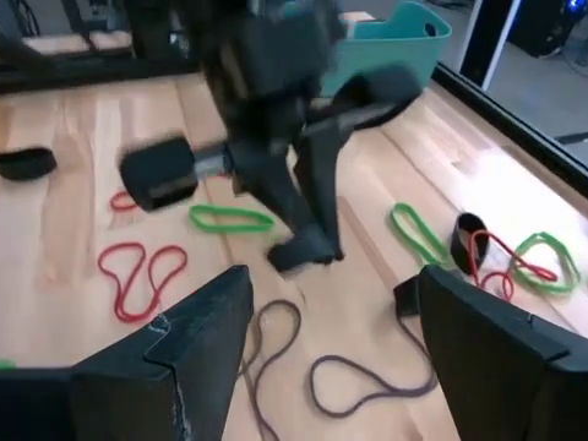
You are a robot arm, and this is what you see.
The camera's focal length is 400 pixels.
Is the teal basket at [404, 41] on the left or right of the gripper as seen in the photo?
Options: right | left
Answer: right
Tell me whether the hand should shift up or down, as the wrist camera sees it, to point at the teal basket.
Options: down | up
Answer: up
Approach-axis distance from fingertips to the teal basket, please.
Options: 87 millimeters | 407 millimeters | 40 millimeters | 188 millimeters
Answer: 407 millimeters
